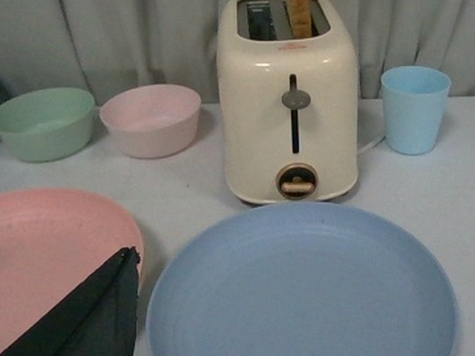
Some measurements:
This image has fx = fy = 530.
Suppose the whole blue cup and the toaster trade spots. Would the whole blue cup then be the one farther left in the image?
Answer: yes
If the toaster were slid straight toward the whole blue cup, would it move right or left across the image?
Answer: right
